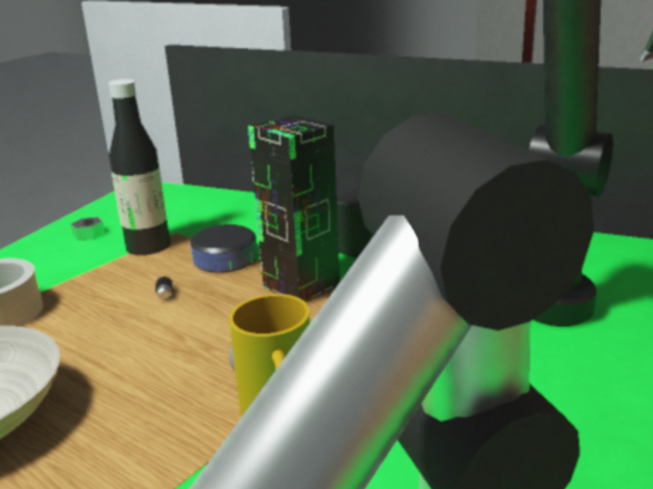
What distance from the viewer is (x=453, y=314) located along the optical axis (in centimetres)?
25.2

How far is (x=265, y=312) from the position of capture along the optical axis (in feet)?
2.011

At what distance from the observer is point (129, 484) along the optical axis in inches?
22.04

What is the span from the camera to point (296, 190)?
734 mm

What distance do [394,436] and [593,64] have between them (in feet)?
1.519

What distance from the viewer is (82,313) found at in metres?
0.806

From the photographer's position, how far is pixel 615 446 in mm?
555

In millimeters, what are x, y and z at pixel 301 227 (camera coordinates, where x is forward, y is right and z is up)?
(755, -27, 19)

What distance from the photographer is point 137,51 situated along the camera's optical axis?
2.102 meters

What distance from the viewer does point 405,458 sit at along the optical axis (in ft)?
1.842

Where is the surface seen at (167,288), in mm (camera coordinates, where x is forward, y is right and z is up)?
(814, -186, -51)

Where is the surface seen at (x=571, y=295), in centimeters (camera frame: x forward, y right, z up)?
(71.4, 27.2, -5.7)

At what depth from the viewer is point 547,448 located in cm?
30.3
